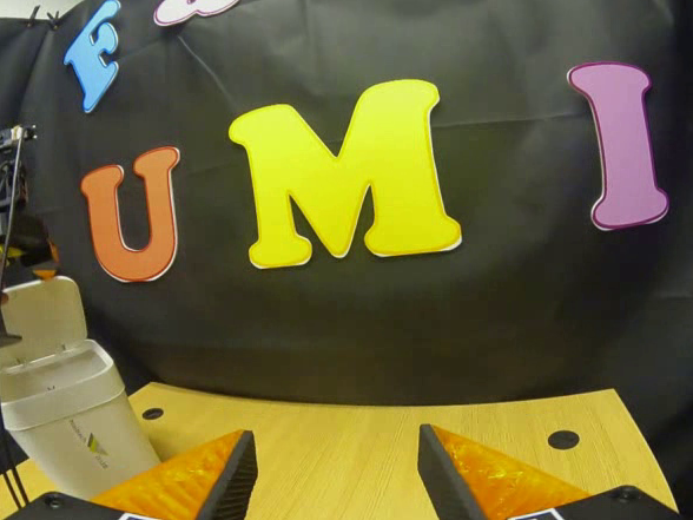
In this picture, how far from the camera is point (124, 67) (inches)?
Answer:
Point (124, 67) sits about 25.9 in away.
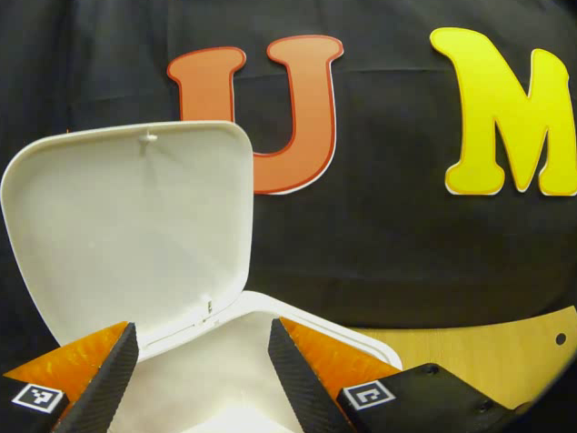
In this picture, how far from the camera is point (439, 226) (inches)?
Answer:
Point (439, 226) sits about 16.4 in away.
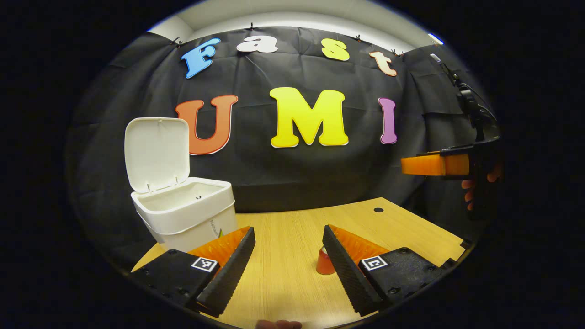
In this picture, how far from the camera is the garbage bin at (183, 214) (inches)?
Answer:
The garbage bin at (183, 214) sits about 6.2 in away.
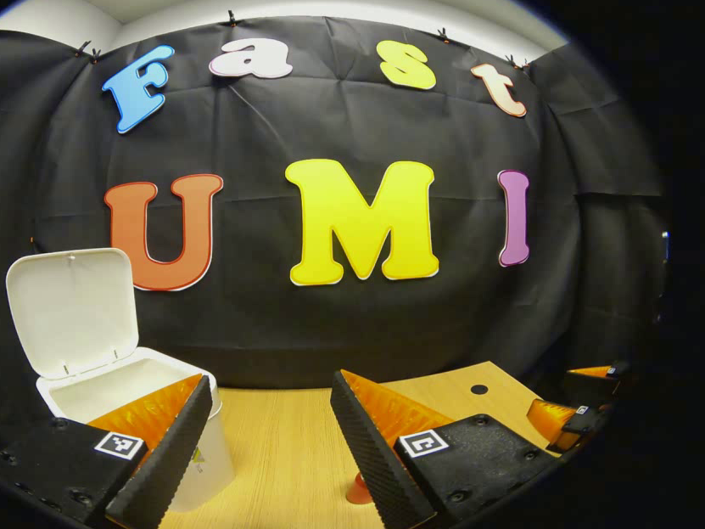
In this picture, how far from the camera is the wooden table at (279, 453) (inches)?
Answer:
The wooden table at (279, 453) sits about 15.2 in away.
